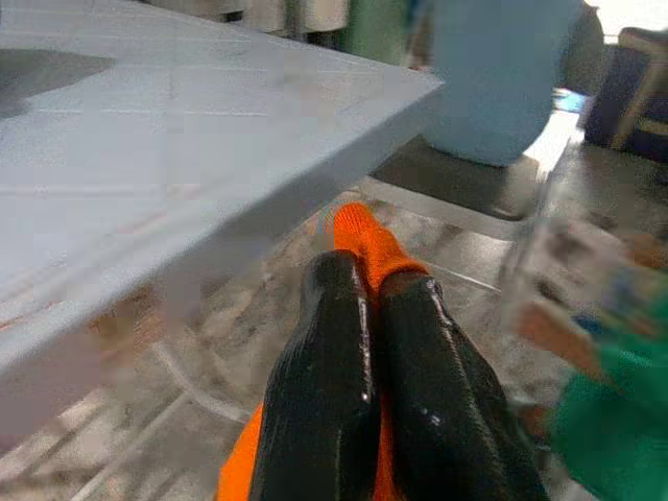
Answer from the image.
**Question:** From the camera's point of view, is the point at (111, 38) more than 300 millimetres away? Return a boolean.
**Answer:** True

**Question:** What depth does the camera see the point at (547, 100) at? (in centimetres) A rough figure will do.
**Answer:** About 86 centimetres

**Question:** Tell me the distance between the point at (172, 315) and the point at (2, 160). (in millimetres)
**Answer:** About 159 millimetres

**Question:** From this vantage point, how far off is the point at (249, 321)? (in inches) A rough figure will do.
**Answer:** About 40 inches

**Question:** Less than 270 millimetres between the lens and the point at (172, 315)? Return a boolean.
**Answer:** True

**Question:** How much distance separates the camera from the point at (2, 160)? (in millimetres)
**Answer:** About 260 millimetres

